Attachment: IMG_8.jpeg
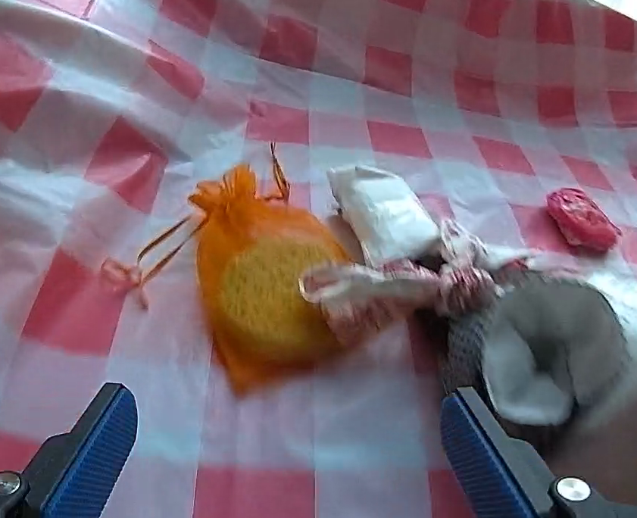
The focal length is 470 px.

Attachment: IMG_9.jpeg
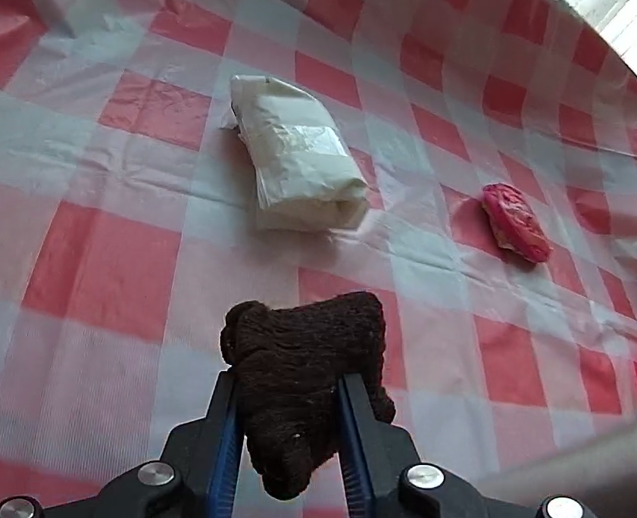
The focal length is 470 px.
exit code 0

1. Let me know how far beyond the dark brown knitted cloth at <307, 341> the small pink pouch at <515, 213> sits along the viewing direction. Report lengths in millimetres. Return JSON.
{"estimate_mm": 196}
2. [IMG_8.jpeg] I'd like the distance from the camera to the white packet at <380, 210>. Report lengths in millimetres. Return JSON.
{"estimate_mm": 296}
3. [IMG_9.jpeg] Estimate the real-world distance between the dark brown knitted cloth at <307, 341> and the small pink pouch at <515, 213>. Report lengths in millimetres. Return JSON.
{"estimate_mm": 251}
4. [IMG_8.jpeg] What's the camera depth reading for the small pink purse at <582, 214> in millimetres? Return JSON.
{"estimate_mm": 348}
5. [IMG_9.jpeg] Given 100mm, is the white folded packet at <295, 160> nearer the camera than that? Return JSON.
{"estimate": false}
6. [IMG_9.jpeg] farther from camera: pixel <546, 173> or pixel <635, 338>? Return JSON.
{"estimate": "pixel <546, 173>"}
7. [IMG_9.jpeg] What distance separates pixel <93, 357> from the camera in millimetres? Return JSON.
{"estimate_mm": 148}
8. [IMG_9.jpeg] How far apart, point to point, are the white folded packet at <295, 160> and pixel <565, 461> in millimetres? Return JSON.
{"estimate_mm": 165}
